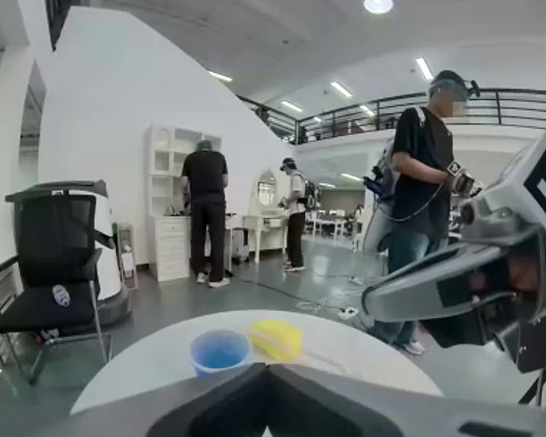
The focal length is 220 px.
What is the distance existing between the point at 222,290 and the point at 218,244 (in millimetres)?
510

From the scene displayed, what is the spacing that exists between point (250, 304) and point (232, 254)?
4.441 feet

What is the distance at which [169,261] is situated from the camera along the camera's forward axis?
233.2cm

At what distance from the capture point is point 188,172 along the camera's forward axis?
227.3 cm

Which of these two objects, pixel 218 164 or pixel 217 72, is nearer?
pixel 218 164

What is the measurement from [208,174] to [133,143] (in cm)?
114.8

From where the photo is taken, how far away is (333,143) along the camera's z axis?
5632 millimetres

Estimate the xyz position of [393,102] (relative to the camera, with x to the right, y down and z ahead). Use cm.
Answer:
(287.7, -291.2, 477.8)

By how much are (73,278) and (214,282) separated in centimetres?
151.6

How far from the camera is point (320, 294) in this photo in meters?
2.285

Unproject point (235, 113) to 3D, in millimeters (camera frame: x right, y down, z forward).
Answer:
(-590, -1726, 3460)

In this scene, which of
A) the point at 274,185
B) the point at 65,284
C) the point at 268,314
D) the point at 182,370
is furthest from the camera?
the point at 274,185

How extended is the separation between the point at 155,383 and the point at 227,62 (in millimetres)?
8334

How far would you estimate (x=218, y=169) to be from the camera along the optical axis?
231.9 cm

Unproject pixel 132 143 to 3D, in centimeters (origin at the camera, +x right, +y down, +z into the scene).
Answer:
(-170.7, -98.4, 240.4)

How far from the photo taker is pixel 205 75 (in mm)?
3009

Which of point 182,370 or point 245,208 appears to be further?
point 245,208

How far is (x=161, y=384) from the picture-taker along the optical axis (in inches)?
8.42

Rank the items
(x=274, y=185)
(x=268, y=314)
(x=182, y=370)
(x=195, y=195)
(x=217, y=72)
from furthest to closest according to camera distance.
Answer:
(x=217, y=72) → (x=274, y=185) → (x=195, y=195) → (x=268, y=314) → (x=182, y=370)

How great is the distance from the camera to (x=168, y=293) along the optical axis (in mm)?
1982

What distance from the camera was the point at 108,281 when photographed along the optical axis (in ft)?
4.076

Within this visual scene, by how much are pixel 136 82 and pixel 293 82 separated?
600.1 centimetres

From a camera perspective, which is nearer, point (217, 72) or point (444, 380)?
point (444, 380)
